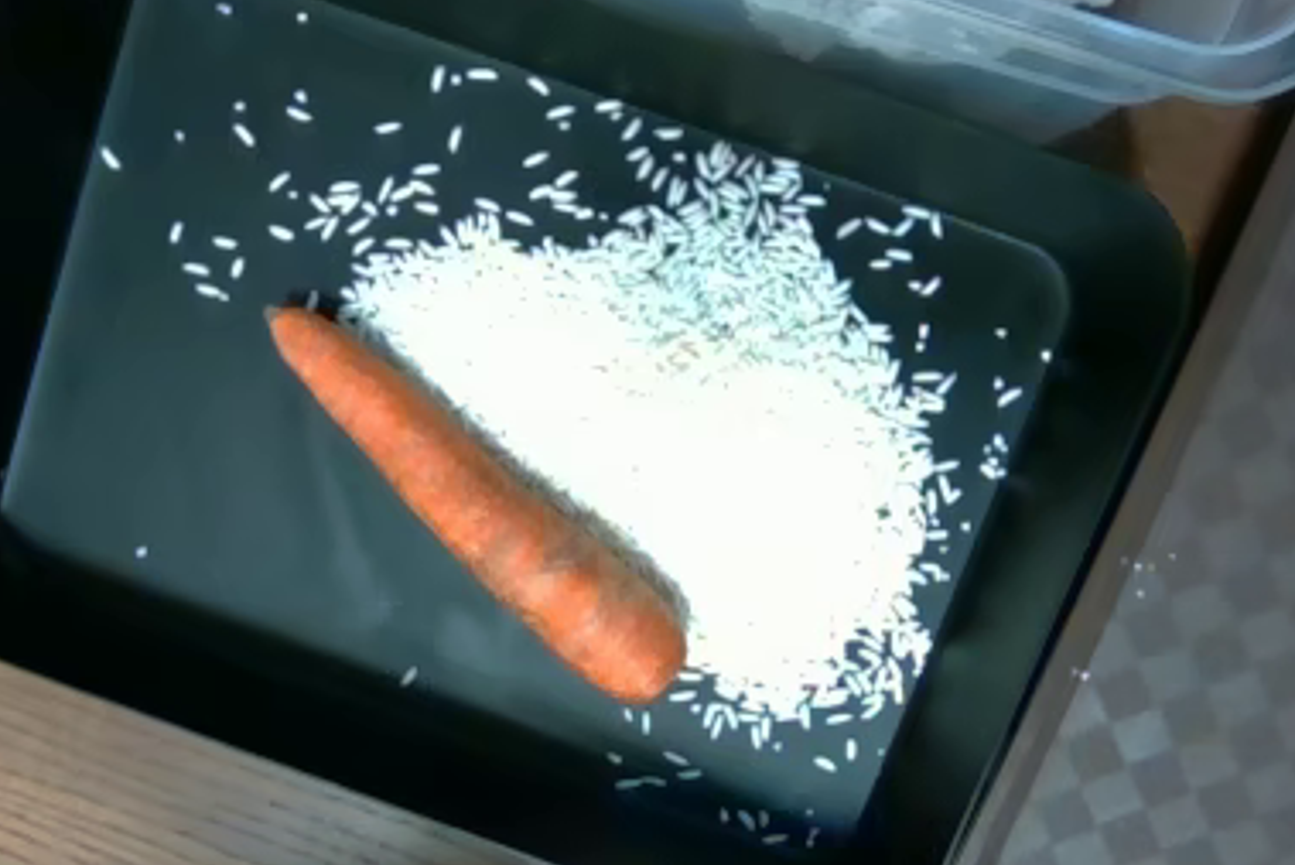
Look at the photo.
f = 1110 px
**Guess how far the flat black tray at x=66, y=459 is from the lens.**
30.0 centimetres

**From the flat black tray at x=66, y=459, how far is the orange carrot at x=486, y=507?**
12.0 centimetres

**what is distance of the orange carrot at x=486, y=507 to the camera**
27.1 centimetres

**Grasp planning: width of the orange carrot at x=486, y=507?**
2.4 centimetres

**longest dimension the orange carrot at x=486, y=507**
13.5 centimetres

